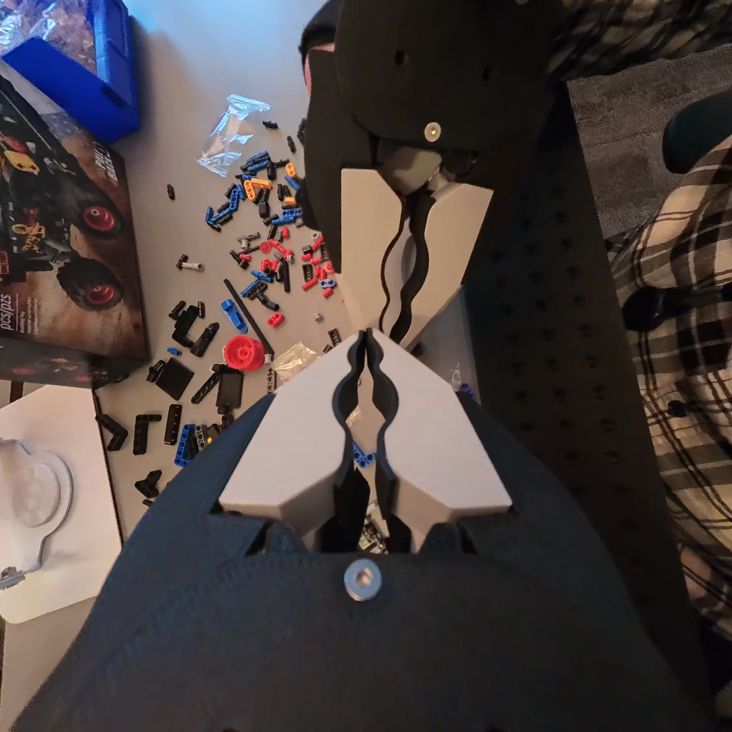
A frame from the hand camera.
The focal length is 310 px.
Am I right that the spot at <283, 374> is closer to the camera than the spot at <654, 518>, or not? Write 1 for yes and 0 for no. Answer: 0
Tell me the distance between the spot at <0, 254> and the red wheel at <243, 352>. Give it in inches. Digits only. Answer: 6.9
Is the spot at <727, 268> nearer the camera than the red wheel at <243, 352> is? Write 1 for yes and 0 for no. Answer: 1
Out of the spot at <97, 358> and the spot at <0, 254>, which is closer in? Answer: spot at <0, 254>
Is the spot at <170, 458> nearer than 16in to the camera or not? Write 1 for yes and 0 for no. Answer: 1
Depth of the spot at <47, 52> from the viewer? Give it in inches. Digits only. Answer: 10.9
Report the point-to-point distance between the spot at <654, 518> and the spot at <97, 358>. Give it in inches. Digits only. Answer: 17.2
